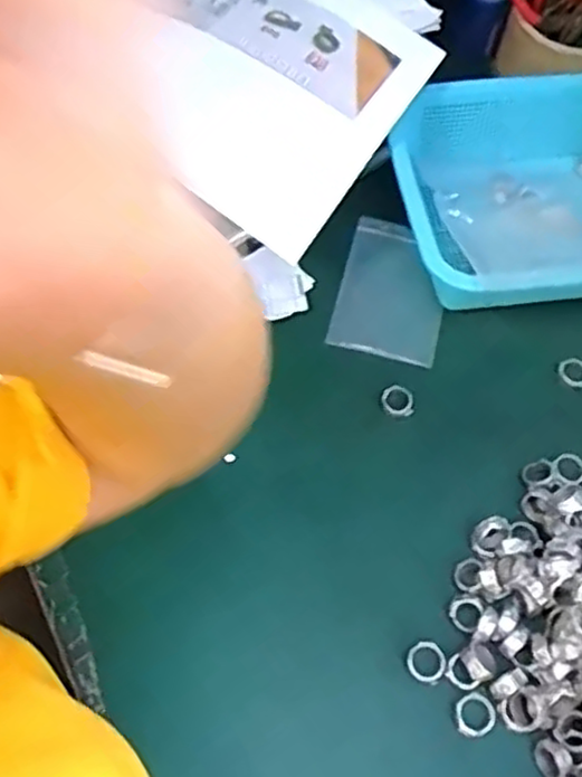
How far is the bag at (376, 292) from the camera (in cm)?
58.1
